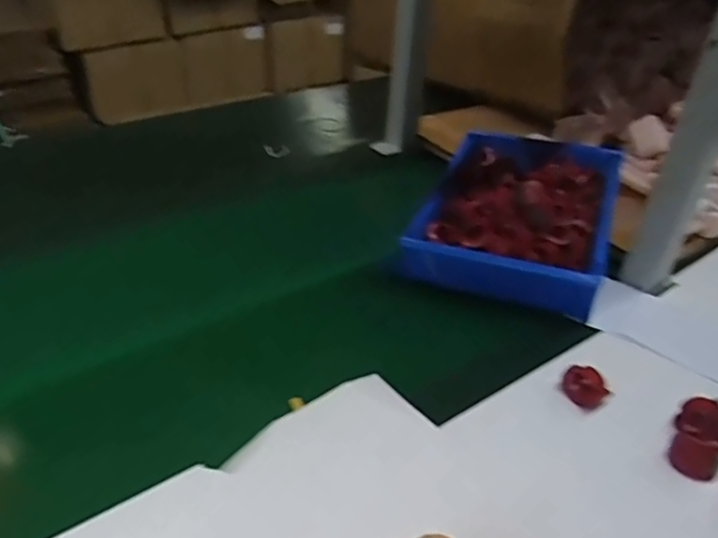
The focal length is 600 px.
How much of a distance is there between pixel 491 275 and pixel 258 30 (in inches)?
94.28

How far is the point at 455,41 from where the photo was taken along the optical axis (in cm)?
101.7

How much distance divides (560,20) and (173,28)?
2.00 m

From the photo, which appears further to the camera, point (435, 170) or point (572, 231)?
point (435, 170)

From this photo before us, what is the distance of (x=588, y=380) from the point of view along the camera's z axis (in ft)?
1.75

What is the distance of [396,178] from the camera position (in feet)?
3.26

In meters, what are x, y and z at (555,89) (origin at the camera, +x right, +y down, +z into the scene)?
(0.309, -0.282, 0.950)

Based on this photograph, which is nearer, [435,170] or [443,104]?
[435,170]

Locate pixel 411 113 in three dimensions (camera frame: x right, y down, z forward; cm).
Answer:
(8.1, -24.2, 94.2)

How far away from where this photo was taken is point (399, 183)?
3.260 feet

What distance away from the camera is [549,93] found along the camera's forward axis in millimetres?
958

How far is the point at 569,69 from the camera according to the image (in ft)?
3.04

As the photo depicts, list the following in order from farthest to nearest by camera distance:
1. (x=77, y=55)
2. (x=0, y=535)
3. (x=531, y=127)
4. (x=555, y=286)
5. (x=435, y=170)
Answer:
(x=77, y=55)
(x=0, y=535)
(x=531, y=127)
(x=435, y=170)
(x=555, y=286)

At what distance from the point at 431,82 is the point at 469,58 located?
10.7 cm

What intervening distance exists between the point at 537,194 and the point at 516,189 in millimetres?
27

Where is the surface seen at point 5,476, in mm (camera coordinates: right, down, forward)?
(-765, 449, 1306)

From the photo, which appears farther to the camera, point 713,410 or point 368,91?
point 368,91

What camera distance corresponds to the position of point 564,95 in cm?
95.2

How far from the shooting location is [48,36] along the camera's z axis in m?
2.26

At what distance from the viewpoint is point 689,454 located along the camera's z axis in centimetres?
47.9

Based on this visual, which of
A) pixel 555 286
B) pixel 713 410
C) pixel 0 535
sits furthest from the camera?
pixel 0 535

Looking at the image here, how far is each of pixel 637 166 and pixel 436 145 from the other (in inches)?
11.38

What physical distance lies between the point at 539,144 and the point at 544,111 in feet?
0.70
